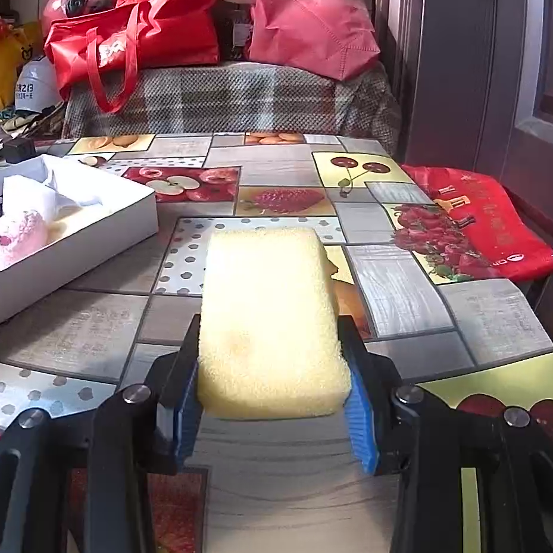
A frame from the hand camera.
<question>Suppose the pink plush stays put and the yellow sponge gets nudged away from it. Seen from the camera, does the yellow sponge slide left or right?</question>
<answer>right</answer>
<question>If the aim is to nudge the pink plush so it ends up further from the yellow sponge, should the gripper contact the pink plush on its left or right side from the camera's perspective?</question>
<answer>right</answer>
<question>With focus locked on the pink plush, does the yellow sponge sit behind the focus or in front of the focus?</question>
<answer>in front of the focus</answer>
